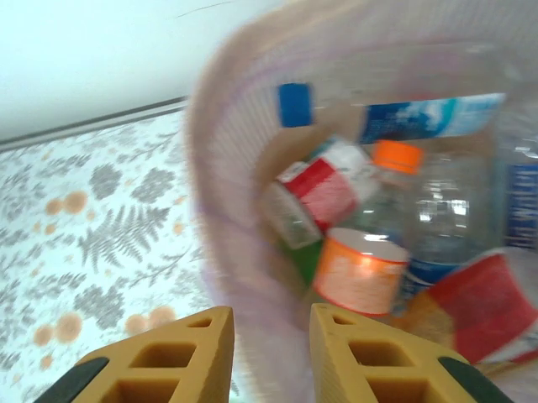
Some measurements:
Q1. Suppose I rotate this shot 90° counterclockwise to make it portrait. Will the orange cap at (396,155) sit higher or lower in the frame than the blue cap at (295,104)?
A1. Higher

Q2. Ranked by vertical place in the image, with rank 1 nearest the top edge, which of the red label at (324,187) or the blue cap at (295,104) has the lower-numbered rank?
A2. The blue cap

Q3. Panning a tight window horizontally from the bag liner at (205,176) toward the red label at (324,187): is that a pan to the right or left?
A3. Right

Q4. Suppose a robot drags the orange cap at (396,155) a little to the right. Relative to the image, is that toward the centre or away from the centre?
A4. Away from the centre

